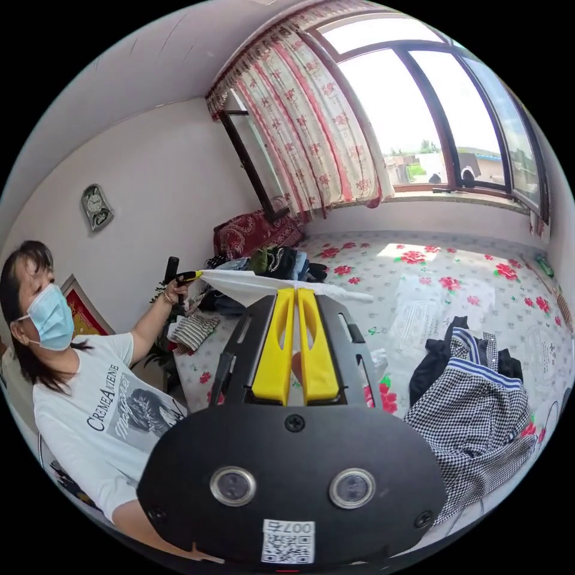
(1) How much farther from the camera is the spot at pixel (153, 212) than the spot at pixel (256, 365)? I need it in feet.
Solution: about 3.7 ft
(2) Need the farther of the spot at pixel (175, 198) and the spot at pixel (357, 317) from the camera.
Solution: the spot at pixel (175, 198)
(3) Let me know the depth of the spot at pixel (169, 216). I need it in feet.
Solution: about 4.3 ft
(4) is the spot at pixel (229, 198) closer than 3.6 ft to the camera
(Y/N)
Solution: N
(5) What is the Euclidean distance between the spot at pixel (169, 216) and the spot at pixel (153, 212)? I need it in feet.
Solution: about 0.5 ft
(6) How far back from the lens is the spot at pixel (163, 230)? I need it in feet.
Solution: about 4.3 ft
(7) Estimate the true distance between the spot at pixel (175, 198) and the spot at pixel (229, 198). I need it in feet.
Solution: about 2.0 ft
